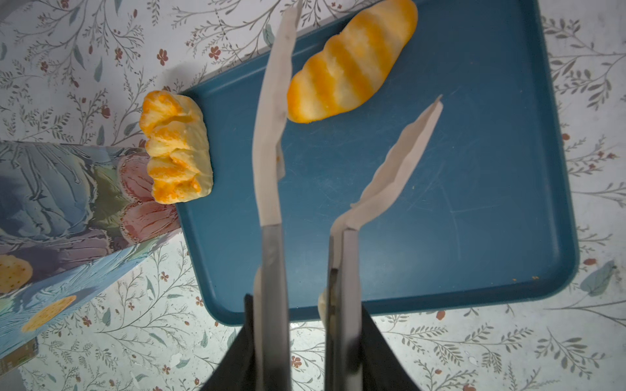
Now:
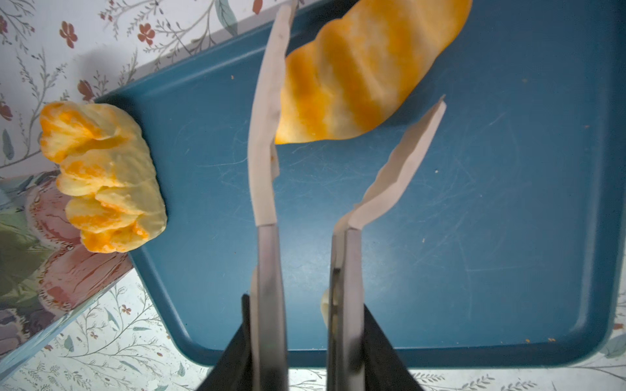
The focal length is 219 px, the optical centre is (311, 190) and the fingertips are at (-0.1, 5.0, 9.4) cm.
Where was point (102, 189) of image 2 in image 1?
[175, 150]
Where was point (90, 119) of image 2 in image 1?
[176, 100]
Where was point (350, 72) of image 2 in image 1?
[347, 59]
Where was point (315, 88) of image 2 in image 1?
[325, 74]
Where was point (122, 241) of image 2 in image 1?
[183, 190]
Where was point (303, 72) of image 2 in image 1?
[317, 66]
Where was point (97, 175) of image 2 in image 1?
[175, 137]
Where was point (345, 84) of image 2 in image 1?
[344, 67]
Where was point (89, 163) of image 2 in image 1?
[172, 128]
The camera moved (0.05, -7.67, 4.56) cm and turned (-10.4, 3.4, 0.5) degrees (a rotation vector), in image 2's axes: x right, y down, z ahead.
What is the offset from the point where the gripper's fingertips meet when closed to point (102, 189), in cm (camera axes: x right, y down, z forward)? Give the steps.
In image 1: (175, 150)
Lens distortion: small
Without the rotation = (175, 150) rotated by (10.4, -3.4, -0.5) degrees = (148, 106)
Shift in y = 106 − 189 = -83 px
Pixels from centre = 106 − 190 = -84 px
Depth = (focal length × move down − pixels from centre × move ahead) ÷ shift = (219 × (-7.67) − (-84) × 4.56) ÷ (-83) = (-1679.73 − (-383.04)) ÷ (-83) = -1296.69 ÷ (-83) = 15.6 cm
Right of the camera = (x − centre x) × depth ÷ focal length = (102 − 311) × 15.6 ÷ 219 = -14.9 cm
Down from the camera = (y − centre y) × depth ÷ focal length = (189 − 190) × 15.6 ÷ 219 = -0.1 cm
Offset = (right, down, depth) − fingertips = (-14.9, -0.1, 15.6) − (-0.1, 5.0, 9.4) = (-14.8, -5.1, 6.2) cm
Between the fingers? no
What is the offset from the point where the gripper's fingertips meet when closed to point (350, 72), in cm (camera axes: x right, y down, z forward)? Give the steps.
In image 1: (347, 59)
Lens distortion: small
Without the rotation = (347, 59) rotated by (10.4, -3.4, -0.5) degrees = (336, -1)
Shift in y = -1 − 72 = -73 px
Pixels from centre = -1 − 190 = -191 px
Depth = (focal length × move down − pixels from centre × move ahead) ÷ shift = (219 × (-7.67) − (-191) × 4.56) ÷ (-73) = (-1679.73 − (-870.96)) ÷ (-73) = -808.77 ÷ (-73) = 11.1 cm
Right of the camera ≈ 2.0 cm
Down from the camera ≈ -5.6 cm
Offset = (right, down, depth) − fingertips = (2.0, -5.6, 11.1) − (-0.1, 5.0, 9.4) = (2.1, -10.6, 1.7) cm
Between the fingers? no
